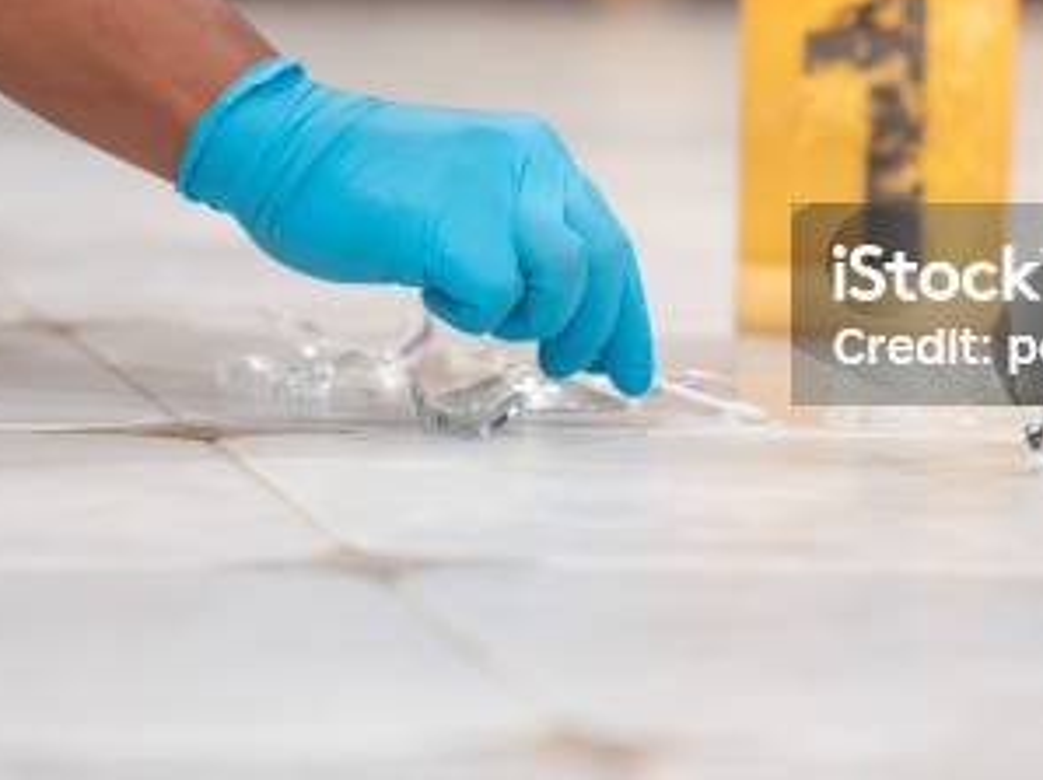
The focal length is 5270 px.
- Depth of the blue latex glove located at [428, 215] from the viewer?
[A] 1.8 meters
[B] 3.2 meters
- [A] 1.8 meters
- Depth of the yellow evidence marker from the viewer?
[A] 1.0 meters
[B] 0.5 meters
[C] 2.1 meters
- [C] 2.1 meters
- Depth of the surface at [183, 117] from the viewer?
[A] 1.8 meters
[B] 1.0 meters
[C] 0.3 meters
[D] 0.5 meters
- [A] 1.8 meters
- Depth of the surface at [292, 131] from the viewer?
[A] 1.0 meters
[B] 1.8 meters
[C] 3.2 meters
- [B] 1.8 meters
